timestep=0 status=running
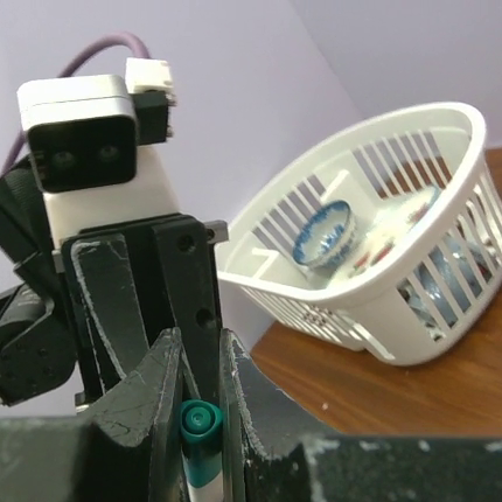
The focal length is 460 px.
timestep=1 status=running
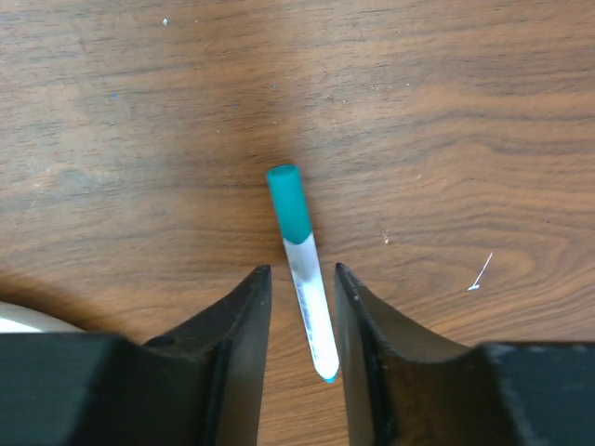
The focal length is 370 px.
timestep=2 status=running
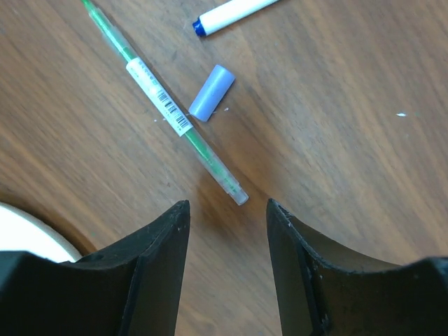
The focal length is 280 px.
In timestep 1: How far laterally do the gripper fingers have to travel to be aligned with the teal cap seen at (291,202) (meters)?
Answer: 0.004m to the left
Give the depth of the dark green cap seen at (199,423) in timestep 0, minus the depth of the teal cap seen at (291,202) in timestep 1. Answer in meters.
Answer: -0.029m
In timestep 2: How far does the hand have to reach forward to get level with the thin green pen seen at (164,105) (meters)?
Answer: 0.045m
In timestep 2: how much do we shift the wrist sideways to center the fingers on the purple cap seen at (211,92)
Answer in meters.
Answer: 0.009m to the left
